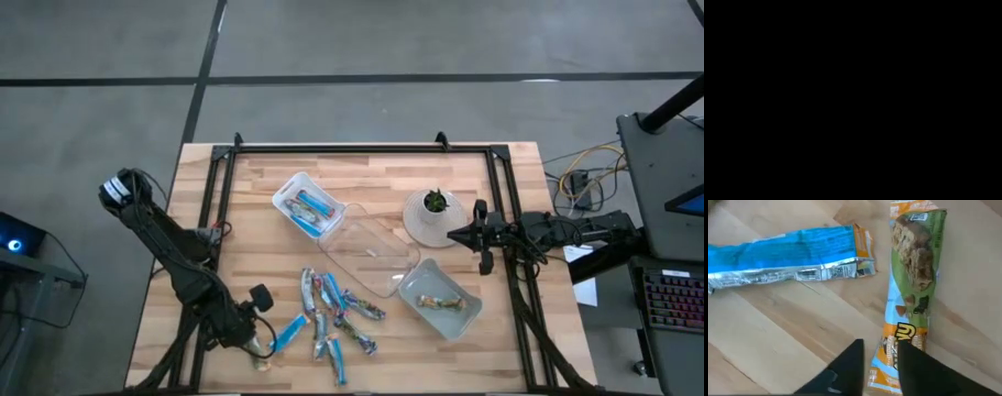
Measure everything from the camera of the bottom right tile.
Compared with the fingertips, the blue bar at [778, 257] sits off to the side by 0.067 meters to the left.
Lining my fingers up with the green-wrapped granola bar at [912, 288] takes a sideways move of 0.025 meters to the right.
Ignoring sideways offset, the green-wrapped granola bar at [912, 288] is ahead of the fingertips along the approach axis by 0.048 meters.
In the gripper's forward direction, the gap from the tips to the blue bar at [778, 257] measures 0.056 meters.
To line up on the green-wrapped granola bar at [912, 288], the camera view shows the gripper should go up.
